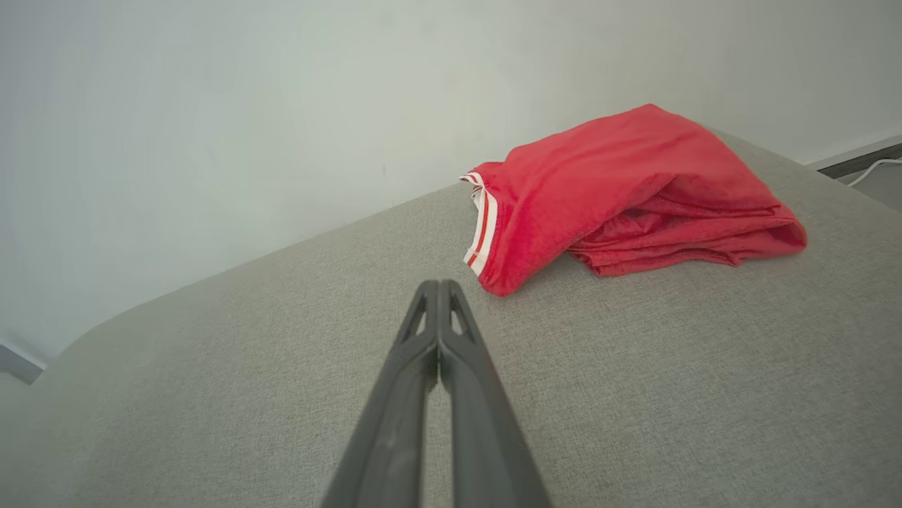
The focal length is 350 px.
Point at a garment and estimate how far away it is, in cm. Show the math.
Location: (628, 192)
Edges: (478, 213), (755, 176)
Apparent span = √((755 - 478)² + (213 - 176)²) = 279 px
Real span ≈ 19.1 cm
Distance from the camera = focal length · real span / apparent span = 350 · 19.1 / 279 = 24.0 cm
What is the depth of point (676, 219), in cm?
23.6
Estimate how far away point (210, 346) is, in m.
0.353
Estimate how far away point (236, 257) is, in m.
0.692
